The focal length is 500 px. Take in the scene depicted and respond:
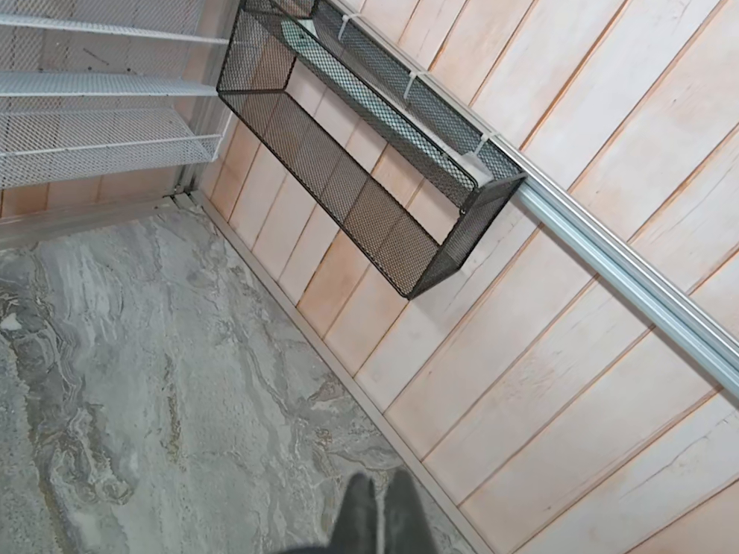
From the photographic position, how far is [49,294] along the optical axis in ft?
1.980

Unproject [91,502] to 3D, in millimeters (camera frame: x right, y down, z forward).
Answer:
(-257, 192, 496)

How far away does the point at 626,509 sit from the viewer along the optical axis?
22.54 inches

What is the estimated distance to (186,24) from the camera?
2.112 ft

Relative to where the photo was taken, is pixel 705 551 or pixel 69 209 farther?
pixel 69 209

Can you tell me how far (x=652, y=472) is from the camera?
1.789 ft

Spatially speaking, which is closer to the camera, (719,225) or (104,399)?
(719,225)

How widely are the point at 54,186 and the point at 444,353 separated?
1.929ft

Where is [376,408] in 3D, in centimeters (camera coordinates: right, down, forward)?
(0.8, 16.6, 72.4)

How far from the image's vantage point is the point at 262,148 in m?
0.761

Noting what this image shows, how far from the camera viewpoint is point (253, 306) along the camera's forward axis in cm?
73.3

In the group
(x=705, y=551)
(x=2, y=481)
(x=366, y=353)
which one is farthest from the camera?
(x=366, y=353)

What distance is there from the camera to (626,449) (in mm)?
555

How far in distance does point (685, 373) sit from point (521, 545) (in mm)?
299

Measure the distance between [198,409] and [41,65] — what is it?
1.332 feet

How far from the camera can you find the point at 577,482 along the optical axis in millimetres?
598

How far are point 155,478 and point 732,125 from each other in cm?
62.4

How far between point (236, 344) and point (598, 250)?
45.5cm

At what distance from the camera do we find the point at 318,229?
733 mm

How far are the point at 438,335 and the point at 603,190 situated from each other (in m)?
0.268

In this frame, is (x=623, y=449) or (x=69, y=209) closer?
(x=623, y=449)

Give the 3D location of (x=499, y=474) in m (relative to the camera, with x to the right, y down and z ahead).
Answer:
(0.162, 0.226, 0.655)

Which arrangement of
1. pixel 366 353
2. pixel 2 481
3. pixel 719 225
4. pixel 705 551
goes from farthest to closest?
pixel 366 353, pixel 705 551, pixel 2 481, pixel 719 225
